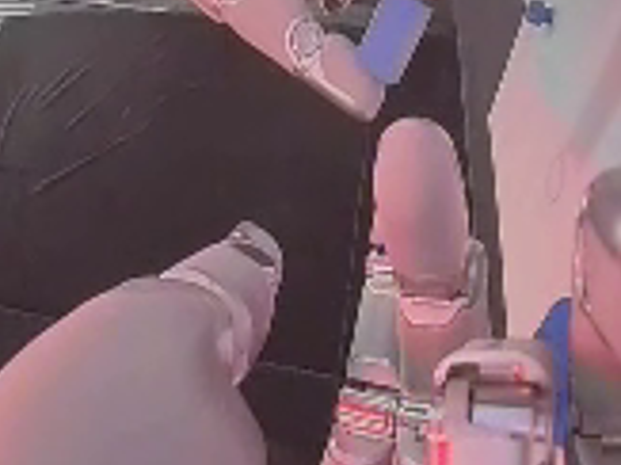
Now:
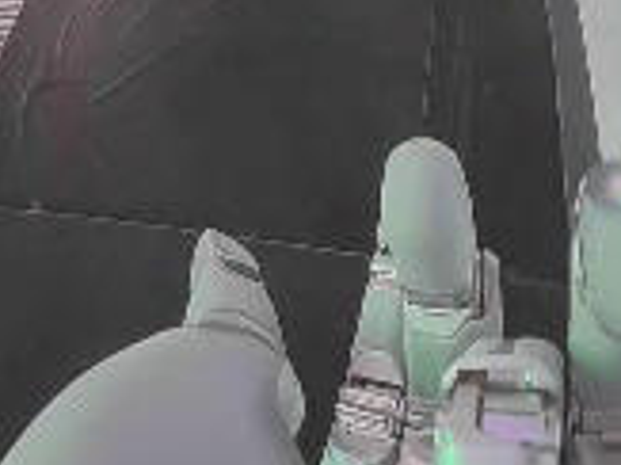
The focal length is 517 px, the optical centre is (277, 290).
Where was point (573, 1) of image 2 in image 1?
[490, 164]
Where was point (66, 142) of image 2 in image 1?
[1, 234]
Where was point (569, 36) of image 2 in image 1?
[485, 198]
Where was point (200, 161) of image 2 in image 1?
[131, 268]
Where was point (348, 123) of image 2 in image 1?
[279, 240]
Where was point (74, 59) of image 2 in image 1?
[14, 148]
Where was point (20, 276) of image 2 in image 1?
out of view
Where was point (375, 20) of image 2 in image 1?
[310, 137]
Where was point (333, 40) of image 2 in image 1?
[268, 154]
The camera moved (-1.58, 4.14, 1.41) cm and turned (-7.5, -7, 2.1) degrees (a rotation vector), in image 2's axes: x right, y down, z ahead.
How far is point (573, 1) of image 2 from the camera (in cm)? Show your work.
In image 1: (490, 164)
Lens distortion: too large to triangulate
Estimated depth ≈ 34.1 cm
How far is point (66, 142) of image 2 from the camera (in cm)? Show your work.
In image 1: (1, 234)
Lens distortion: too large to triangulate
Estimated depth ≈ 105.2 cm
